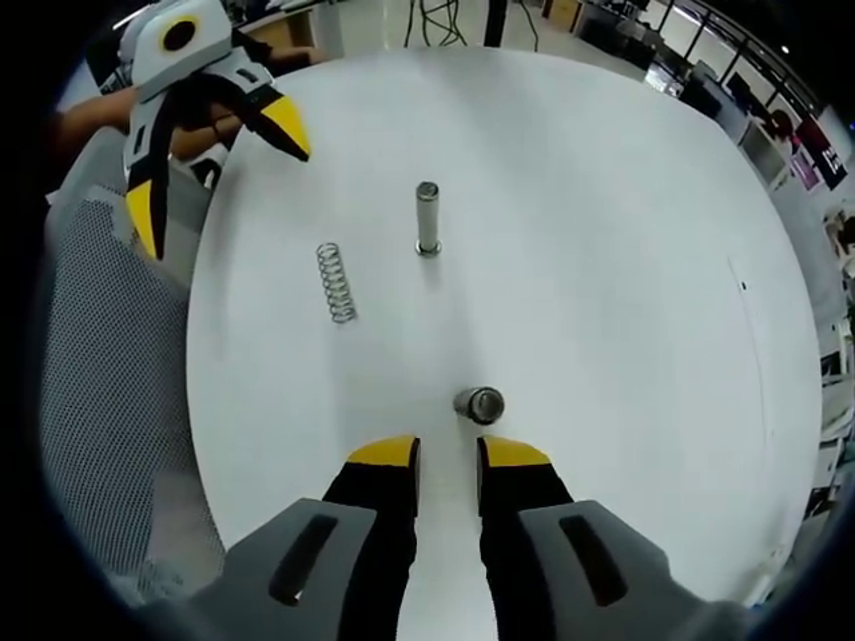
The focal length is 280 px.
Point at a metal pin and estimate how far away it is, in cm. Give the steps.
Position in the image: (478, 403)
Edge pixels: (471, 418), (487, 387)
Apparent size = √((487 − 471)² + (418 − 387)²) = 35 px
Physical size ≈ 1.3 cm
Distance from the camera = focal length × physical size / apparent size = 280 × 1.3 / 35 = 10.4 cm
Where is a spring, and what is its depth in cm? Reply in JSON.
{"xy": [334, 279], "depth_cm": 17.5}
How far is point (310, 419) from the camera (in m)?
0.148
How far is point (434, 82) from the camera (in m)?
0.261
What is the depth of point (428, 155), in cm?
21.3
